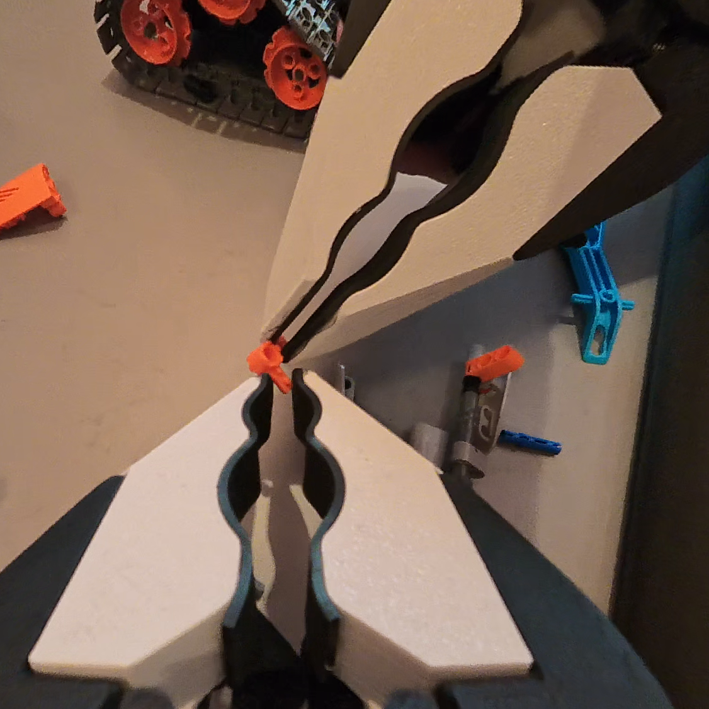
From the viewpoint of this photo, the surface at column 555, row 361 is 10 in away.
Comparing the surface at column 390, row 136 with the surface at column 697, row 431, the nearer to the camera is the surface at column 390, row 136.
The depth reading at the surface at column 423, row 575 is 3 in.
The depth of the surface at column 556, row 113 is 5 in.
